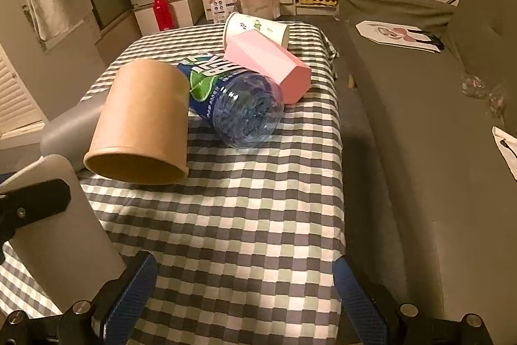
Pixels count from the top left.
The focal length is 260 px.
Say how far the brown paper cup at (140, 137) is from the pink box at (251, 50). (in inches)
6.7 inches
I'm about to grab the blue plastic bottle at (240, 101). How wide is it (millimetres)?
59 millimetres
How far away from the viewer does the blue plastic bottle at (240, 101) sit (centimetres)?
20.3 centimetres
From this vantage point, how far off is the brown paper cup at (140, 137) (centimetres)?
16.5 centimetres
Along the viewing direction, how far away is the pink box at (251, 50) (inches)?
10.2 inches
